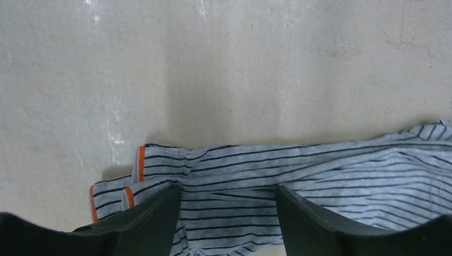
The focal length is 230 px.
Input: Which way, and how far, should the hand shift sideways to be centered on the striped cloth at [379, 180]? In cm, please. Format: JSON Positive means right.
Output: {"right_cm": 10.7}
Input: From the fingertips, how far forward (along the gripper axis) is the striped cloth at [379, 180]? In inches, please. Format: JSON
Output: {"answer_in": 0.4}
